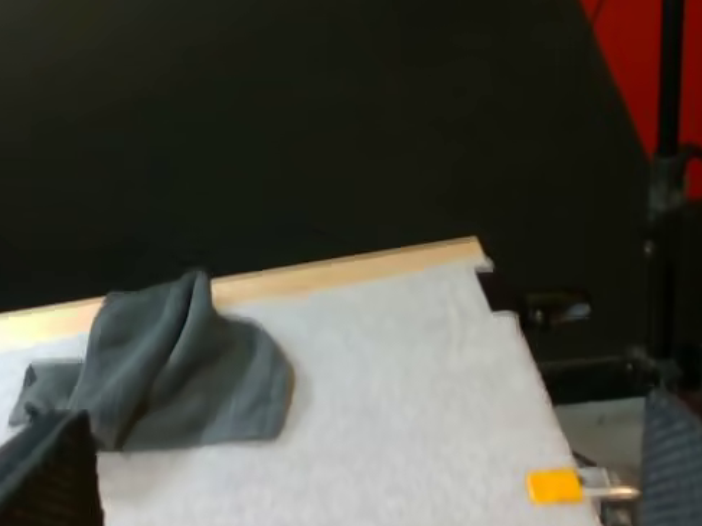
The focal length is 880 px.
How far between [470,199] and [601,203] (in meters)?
0.22

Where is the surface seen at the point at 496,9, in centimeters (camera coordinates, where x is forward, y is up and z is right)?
(127.7, 36.5, 20.9)

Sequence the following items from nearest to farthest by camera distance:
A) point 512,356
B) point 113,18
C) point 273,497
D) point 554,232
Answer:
point 273,497 → point 512,356 → point 113,18 → point 554,232

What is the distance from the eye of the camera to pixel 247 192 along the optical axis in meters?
1.40

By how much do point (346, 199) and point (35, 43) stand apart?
52.0 centimetres

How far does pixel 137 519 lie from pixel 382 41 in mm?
863

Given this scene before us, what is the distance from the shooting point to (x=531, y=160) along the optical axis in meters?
1.40

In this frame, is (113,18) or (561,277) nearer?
(113,18)

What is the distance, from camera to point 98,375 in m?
0.73

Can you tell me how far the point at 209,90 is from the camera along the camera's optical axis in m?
1.31

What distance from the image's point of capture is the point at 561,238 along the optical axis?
1.47 meters

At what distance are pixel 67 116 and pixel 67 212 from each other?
16.3 cm

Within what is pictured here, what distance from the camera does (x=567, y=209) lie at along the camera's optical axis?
1445 millimetres

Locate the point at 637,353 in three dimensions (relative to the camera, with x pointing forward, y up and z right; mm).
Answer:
(1294, -131, 414)

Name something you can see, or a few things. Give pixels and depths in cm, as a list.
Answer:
- crumpled towel (172, 369): 70.7 cm

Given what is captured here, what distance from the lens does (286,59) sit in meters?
1.30

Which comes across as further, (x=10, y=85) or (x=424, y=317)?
(x=10, y=85)

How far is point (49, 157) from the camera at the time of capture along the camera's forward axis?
135.3 centimetres
